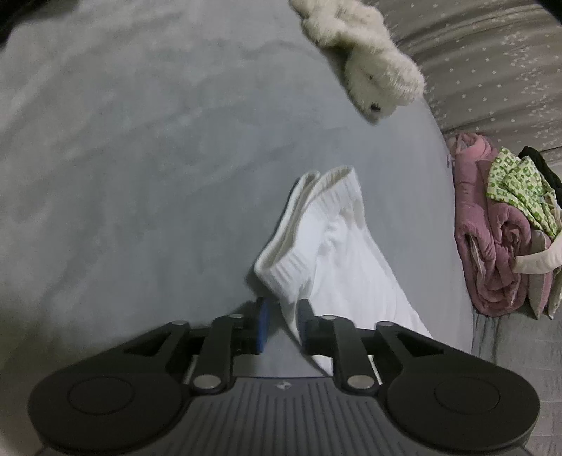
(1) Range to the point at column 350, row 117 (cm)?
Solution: 32.1 cm
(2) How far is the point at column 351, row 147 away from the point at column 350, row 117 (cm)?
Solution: 5.6 cm
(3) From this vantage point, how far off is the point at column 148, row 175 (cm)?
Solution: 13.0 cm
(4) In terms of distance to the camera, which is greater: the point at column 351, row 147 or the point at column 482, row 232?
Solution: the point at column 482, row 232
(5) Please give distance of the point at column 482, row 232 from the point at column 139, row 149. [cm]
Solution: 94.8 cm
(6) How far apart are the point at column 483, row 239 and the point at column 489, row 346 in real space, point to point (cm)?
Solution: 46.8 cm
